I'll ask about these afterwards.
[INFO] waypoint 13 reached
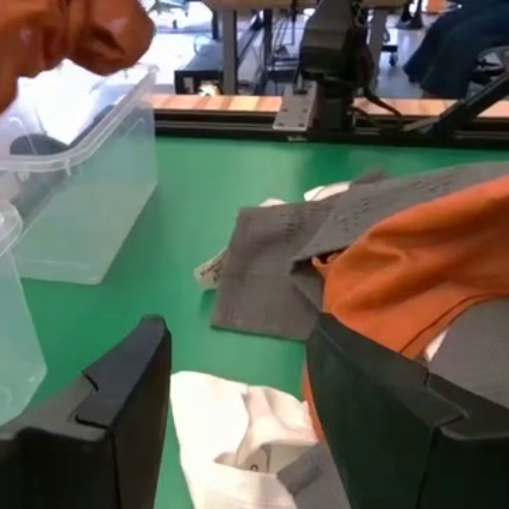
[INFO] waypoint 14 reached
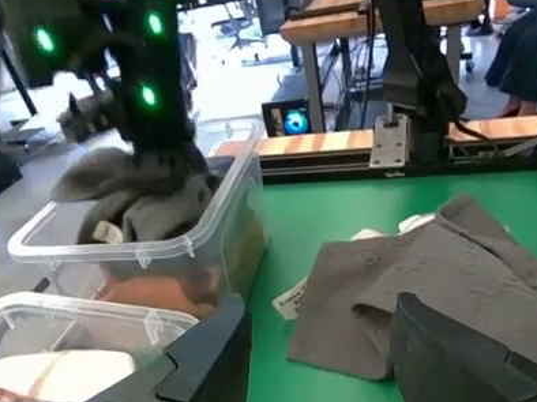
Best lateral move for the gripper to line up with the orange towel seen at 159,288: left.
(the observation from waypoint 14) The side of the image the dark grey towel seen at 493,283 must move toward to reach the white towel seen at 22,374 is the left.
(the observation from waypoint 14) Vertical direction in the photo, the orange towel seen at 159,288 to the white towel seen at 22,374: down.
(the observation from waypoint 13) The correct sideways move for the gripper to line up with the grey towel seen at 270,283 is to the right.
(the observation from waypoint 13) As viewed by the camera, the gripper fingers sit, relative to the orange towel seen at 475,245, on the left.
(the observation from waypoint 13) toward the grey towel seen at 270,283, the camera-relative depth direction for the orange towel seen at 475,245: farther
